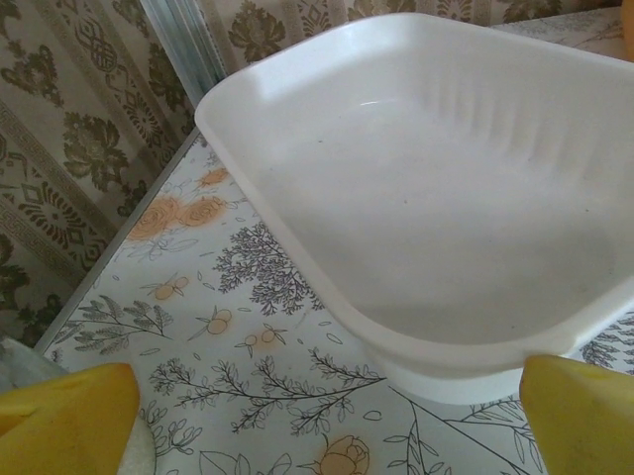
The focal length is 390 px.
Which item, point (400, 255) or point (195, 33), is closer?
point (400, 255)

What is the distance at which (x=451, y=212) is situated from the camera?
21.5cm

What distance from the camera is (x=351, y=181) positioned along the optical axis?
254 millimetres

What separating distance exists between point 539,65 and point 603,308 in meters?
0.145

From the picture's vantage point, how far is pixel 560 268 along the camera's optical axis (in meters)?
0.175

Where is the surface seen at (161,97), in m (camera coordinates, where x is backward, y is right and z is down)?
(-0.421, -0.174, -0.155)

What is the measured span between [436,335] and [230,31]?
16.57 inches

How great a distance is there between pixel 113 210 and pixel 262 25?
25.8 centimetres

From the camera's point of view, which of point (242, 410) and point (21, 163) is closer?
point (242, 410)

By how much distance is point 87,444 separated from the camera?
0.077 metres

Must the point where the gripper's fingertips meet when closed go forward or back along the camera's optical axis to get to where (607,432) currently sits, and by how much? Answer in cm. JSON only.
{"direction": "back", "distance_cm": 2.7}

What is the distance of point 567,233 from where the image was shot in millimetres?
186

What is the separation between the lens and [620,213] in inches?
7.34

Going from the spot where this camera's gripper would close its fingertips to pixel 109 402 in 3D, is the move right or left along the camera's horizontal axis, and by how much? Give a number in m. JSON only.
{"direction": "left", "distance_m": 0.048}

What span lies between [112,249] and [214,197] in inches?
3.49

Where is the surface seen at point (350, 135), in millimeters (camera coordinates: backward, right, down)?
(-293, 23, -78)

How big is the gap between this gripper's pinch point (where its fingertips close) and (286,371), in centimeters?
8.7

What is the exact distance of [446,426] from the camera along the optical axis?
144 mm

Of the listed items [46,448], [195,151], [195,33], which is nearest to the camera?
[46,448]

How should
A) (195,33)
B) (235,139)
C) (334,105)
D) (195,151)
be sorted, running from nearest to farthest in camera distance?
(235,139), (334,105), (195,151), (195,33)

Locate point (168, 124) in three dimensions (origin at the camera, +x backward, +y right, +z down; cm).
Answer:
(-43.2, -17.1, -12.8)

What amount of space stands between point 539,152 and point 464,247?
0.250 feet

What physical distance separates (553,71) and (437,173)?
79mm

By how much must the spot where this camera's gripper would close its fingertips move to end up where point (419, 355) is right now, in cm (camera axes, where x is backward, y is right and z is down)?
(-0.3, 2.3, -0.5)

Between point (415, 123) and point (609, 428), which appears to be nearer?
point (609, 428)

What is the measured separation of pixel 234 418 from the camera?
165mm

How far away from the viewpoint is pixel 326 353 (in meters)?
0.176
